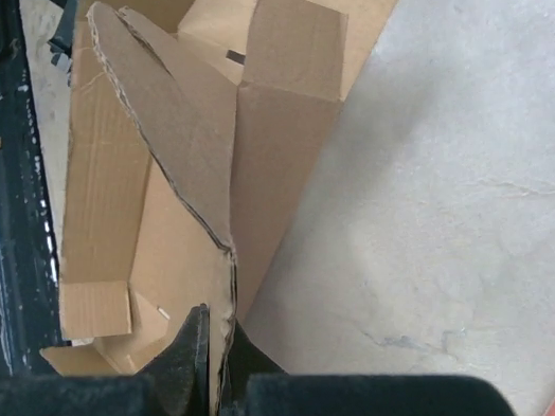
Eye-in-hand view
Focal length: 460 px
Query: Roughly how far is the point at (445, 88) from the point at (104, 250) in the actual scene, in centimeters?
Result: The distance is about 20.3 cm.
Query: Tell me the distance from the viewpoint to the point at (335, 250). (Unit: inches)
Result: About 10.5 in.
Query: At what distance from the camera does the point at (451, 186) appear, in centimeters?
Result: About 25.1 cm from the camera.
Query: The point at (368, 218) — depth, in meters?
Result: I'd estimate 0.264 m.
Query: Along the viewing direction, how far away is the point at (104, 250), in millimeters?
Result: Somewhere near 242 mm.
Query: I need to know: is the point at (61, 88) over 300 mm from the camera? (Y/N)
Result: Y
